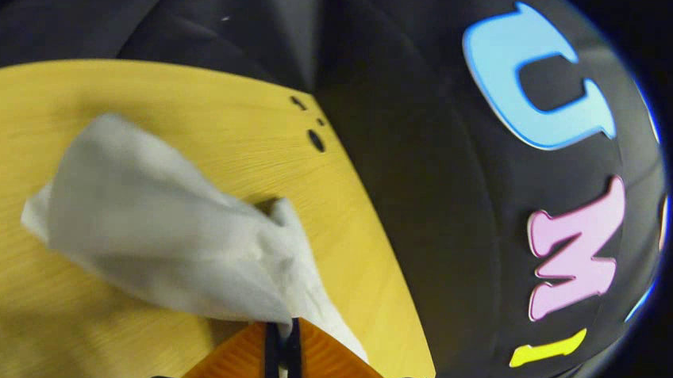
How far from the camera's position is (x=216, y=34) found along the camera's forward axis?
37.9 cm

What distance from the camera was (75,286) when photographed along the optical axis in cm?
5.8

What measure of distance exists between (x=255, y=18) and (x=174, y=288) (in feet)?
1.641

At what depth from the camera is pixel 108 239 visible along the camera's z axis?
0.076 metres

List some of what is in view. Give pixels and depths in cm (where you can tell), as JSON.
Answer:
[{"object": "yellow wood-grain worktop", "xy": [1, 157]}, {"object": "white trousers", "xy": [159, 236], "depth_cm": 9.3}, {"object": "booth wall", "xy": [398, 157]}]

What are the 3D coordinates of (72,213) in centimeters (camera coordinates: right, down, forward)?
(-11.4, 0.9, 6.6)

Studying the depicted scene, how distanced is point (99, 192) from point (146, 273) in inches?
1.96

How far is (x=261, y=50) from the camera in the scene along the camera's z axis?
0.425 m

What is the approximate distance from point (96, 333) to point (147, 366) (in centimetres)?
3.2

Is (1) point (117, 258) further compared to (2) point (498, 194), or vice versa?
(2) point (498, 194)

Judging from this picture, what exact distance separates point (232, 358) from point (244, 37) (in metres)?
0.545

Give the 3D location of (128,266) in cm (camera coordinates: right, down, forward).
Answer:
(-9.3, 3.9, 8.1)

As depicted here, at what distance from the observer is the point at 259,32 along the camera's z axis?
387mm

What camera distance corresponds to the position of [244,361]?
0.066 meters

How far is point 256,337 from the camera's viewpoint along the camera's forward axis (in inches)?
3.50

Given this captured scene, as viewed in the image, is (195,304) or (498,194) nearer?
(195,304)

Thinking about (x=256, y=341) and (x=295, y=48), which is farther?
(x=295, y=48)

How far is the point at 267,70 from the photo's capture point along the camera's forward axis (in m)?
0.464
